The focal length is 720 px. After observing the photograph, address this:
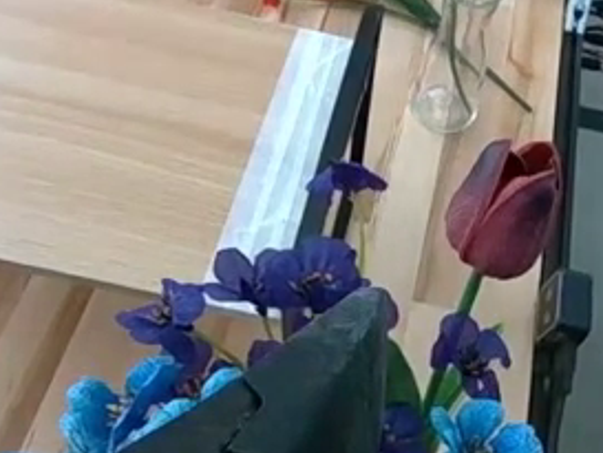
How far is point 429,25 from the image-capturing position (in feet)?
2.19

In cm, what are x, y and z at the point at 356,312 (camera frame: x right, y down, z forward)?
(0.8, 1.2, 9.7)

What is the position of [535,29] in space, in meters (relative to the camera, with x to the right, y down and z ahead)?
(0.229, -0.193, 0.668)

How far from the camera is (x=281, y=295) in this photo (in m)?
0.20

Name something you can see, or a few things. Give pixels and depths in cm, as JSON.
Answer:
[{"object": "dark red bloom", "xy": [504, 211], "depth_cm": 21.5}]

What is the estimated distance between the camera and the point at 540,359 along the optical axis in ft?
1.62

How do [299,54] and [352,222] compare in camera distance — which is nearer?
[299,54]

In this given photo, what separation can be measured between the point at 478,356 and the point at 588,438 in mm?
1255

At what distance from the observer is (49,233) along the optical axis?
15.50 inches

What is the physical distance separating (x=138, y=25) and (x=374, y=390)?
416 millimetres

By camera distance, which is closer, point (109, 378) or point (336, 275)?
point (336, 275)

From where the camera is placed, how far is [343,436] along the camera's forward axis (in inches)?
2.90

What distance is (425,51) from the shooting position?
0.65 meters

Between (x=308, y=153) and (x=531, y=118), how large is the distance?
0.29 m

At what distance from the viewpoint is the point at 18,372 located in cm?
51.1

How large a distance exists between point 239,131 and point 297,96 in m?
0.04

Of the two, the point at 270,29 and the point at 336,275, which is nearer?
the point at 336,275

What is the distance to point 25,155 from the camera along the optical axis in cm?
41.7
